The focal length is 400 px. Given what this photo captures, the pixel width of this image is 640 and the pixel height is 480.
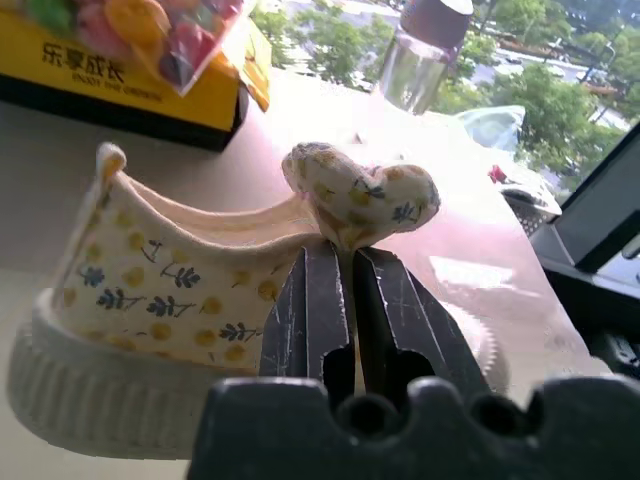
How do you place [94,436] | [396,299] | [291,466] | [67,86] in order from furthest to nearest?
1. [67,86]
2. [94,436]
3. [396,299]
4. [291,466]

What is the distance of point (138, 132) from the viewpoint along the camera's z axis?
37.0cm

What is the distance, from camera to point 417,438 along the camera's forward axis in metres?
0.05

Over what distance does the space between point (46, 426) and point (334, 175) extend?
109 mm

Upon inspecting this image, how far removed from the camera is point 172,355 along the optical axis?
12.8 centimetres

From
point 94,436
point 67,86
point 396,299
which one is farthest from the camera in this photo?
point 67,86

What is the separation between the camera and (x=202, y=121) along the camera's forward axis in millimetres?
368

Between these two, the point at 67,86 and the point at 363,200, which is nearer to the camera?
the point at 363,200

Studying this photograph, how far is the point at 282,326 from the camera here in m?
0.07

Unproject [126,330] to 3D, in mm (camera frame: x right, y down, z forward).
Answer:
(-60, 29, 125)

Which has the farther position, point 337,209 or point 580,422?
point 337,209

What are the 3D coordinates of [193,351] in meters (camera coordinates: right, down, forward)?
(-0.039, 0.036, 0.128)

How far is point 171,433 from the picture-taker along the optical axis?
11.7 centimetres

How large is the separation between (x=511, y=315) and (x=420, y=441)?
0.35 meters

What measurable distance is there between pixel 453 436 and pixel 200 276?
8.8 centimetres

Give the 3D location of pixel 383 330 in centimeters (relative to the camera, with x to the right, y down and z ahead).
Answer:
(1.2, 1.6, 6.9)

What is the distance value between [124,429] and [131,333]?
0.092ft

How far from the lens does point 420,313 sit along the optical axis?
0.241ft

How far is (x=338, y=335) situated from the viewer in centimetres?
6.7

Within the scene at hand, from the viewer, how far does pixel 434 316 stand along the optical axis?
0.07 m
